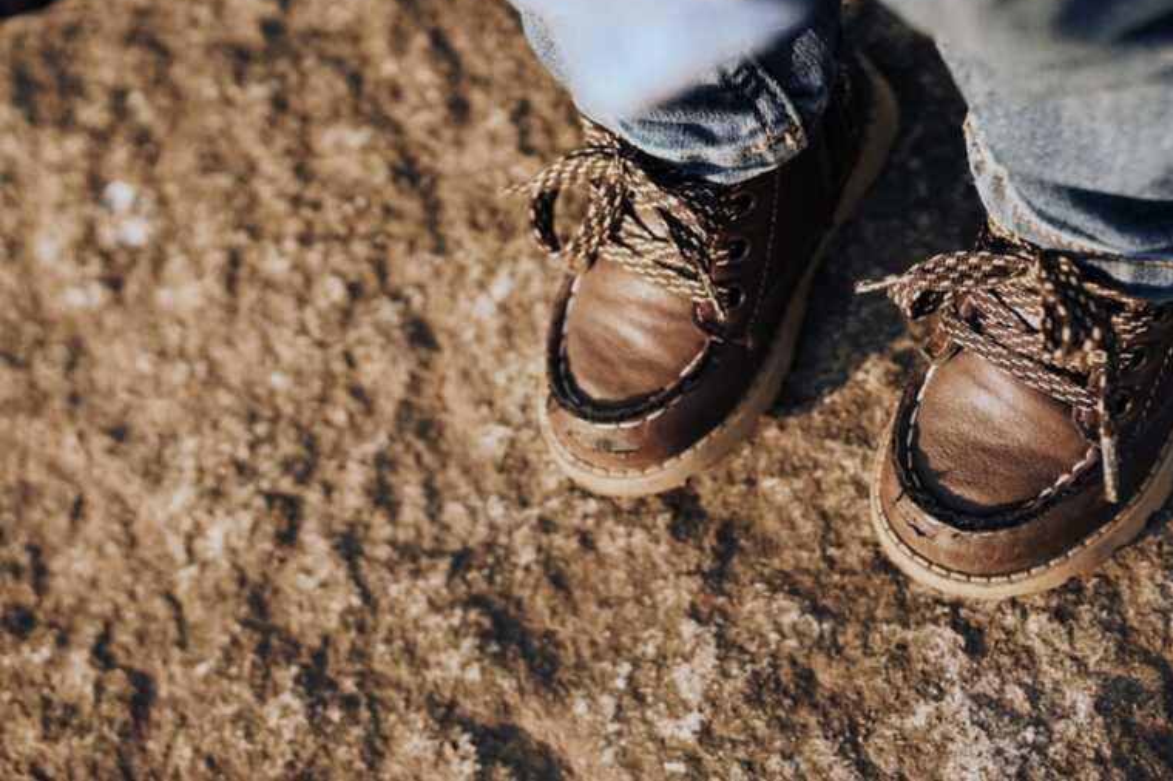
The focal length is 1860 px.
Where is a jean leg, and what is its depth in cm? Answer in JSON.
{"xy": [726, 101], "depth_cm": 52.6}
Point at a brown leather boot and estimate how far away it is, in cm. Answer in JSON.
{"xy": [689, 294], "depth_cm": 57.1}
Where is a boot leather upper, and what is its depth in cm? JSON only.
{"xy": [678, 343], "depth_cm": 57.7}
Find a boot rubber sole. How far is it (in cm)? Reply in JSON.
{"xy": [775, 355], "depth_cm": 59.8}
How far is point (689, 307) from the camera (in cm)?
57.6
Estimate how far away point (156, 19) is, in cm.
73.2
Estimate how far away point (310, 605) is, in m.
0.608
